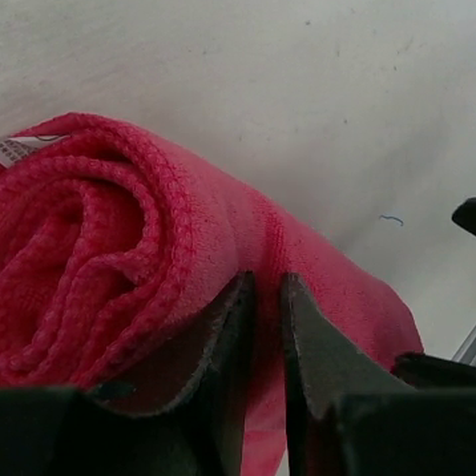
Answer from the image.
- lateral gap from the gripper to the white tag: Left by 6.6 cm.
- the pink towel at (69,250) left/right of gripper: Left.
